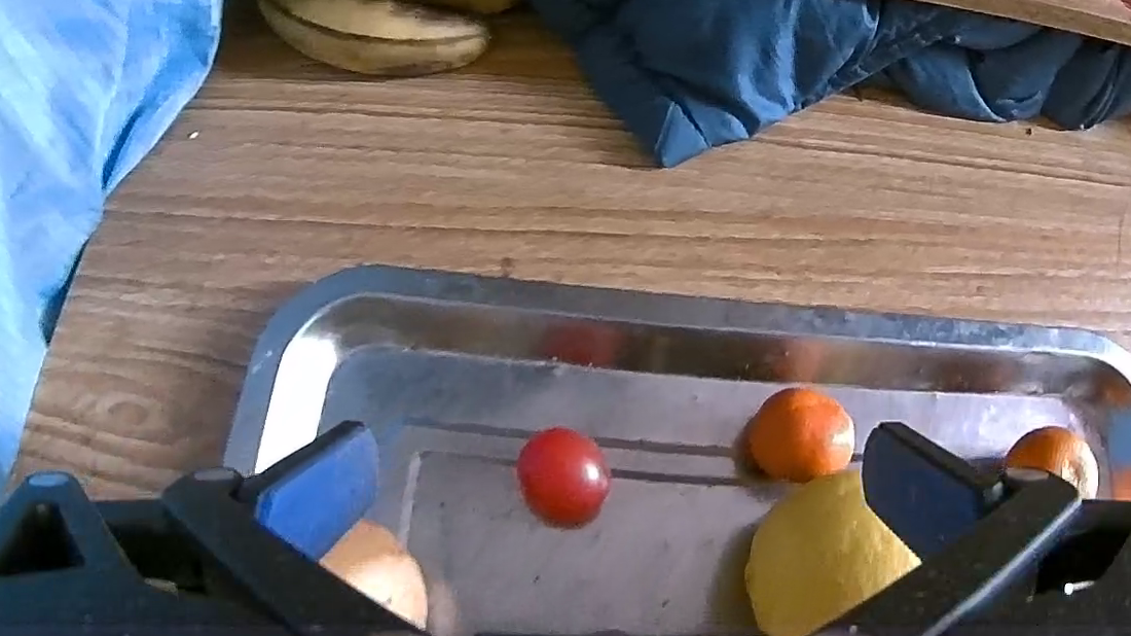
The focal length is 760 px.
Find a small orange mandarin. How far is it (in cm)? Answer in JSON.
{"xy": [801, 434], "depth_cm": 20.7}
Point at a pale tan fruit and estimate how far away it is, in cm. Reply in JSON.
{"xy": [382, 576], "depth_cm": 16.9}
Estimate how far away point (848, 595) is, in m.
0.16
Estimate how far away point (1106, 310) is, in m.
0.26
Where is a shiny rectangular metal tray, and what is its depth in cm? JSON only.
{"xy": [449, 298], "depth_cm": 23.5}
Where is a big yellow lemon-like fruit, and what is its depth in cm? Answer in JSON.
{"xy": [819, 561], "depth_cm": 17.0}
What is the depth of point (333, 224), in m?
0.26
